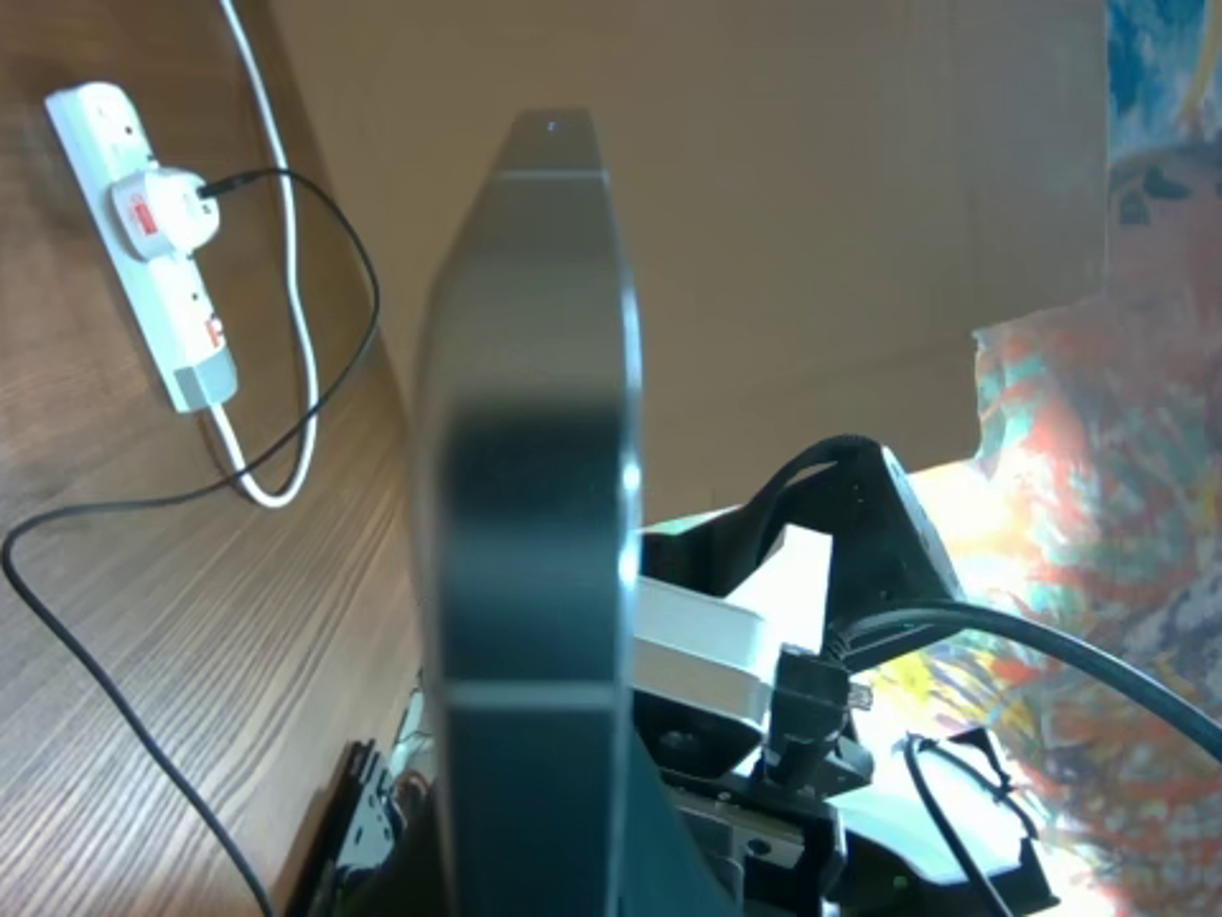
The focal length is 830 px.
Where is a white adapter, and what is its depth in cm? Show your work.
Position in the image: (154, 217)
Edge pixels: (99, 83), (231, 395)
Size in pixels = sqrt((231 - 99)^2 + (395 - 83)^2) = 339 px
True size: about 20.4 cm
Depth = focal length * true size / size in pixels = 830 * 20.4 / 339 = 49.9 cm
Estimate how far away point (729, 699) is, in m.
0.16
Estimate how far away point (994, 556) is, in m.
2.89
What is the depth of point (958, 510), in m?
2.84
